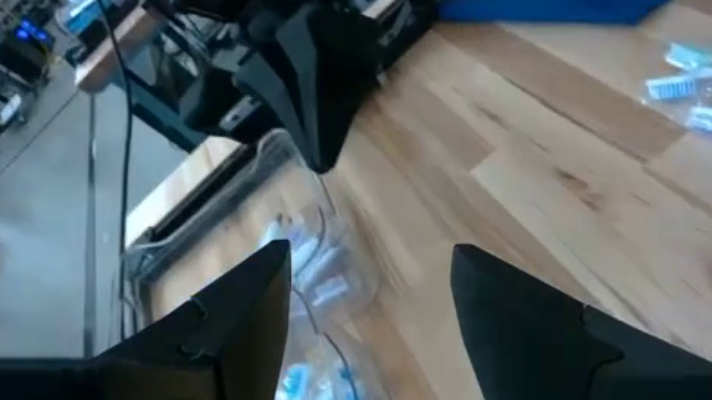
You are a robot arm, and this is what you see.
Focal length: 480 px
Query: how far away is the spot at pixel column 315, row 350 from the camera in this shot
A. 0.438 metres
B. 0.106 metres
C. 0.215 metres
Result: A.
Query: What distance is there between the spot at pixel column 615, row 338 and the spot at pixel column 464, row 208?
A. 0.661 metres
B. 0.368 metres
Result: B.
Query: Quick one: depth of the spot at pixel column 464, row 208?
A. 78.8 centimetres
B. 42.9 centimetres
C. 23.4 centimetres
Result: B.
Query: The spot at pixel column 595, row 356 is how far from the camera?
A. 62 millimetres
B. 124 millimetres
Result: A.
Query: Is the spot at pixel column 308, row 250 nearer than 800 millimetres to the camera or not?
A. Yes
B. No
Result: A.
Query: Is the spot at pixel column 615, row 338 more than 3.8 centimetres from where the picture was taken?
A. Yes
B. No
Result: A.
